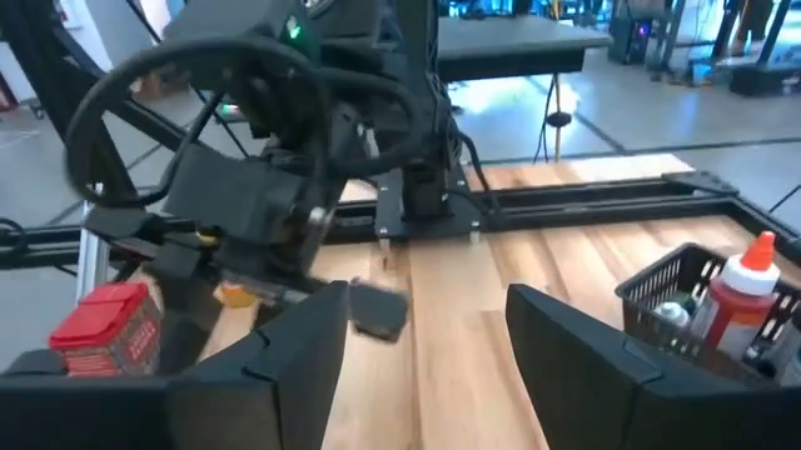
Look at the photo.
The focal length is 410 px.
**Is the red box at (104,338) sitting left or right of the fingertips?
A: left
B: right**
A

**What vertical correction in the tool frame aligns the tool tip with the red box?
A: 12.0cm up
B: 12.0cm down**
B

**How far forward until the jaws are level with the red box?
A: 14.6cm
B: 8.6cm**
A

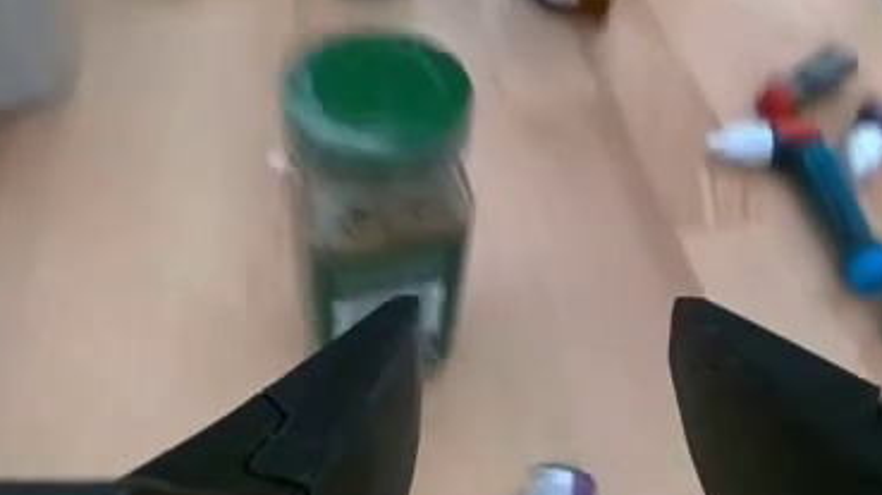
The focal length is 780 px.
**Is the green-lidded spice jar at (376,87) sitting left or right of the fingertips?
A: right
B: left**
B

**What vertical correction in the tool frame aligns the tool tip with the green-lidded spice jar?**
1.9cm up

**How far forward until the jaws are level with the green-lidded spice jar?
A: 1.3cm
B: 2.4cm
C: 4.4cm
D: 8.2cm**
D

